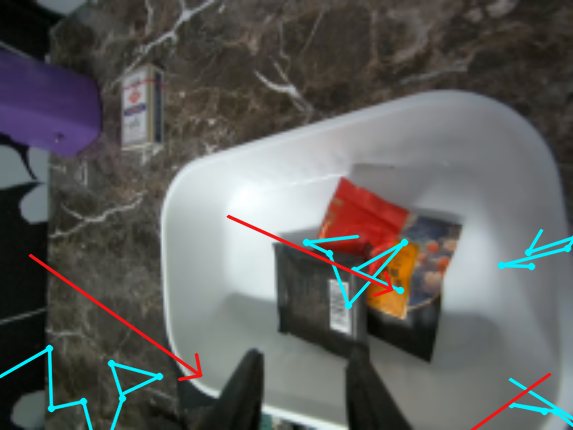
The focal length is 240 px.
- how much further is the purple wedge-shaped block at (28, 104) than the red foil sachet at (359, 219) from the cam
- 6.0 inches.
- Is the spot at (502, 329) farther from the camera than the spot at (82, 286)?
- No.
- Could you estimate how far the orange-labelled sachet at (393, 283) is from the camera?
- 6.4 inches.
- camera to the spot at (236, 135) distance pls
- 9.9 inches.
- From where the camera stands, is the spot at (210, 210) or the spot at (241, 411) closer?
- The spot at (241, 411).
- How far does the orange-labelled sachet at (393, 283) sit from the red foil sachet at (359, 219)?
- 1.9 inches.
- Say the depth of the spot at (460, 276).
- 5.9 inches.
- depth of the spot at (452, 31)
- 6.3 inches.
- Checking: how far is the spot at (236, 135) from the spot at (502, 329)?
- 10.0 inches.
